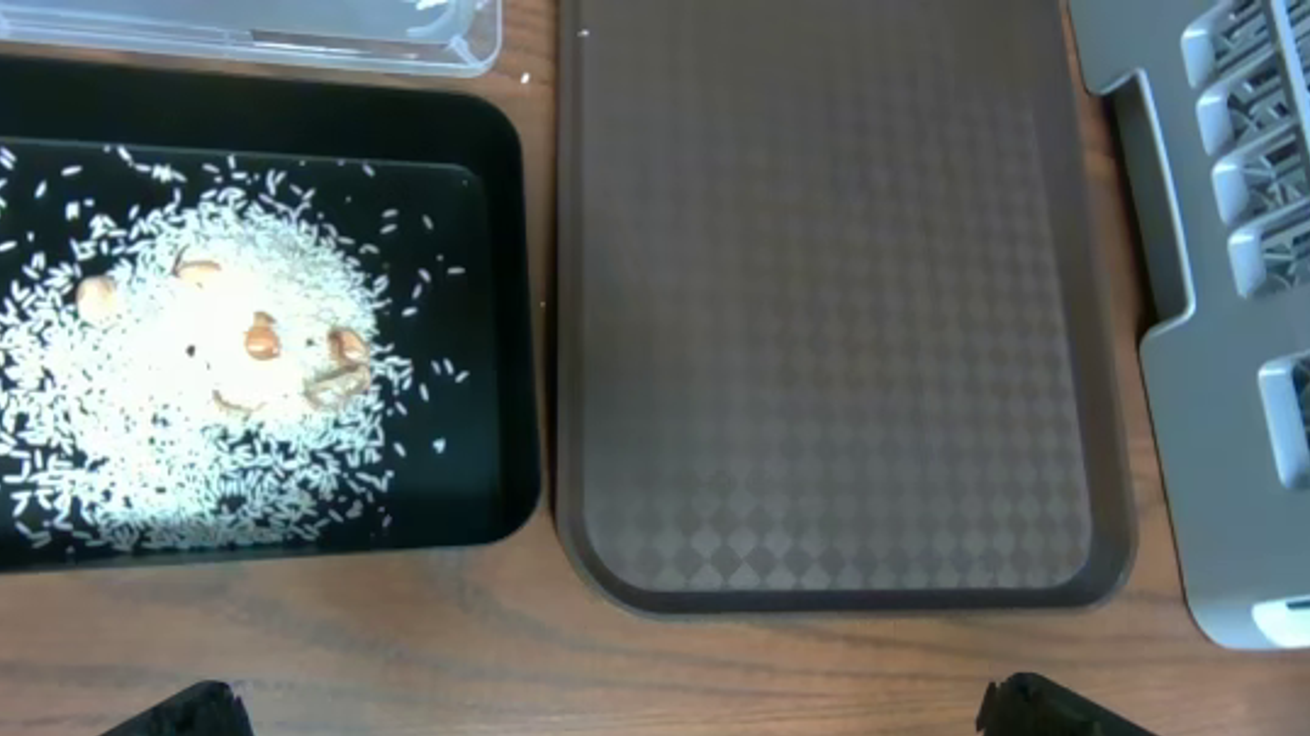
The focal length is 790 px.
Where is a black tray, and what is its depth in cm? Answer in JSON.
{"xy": [483, 476], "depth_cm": 33.3}
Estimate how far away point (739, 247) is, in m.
0.388
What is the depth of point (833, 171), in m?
0.412
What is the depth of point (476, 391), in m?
0.339
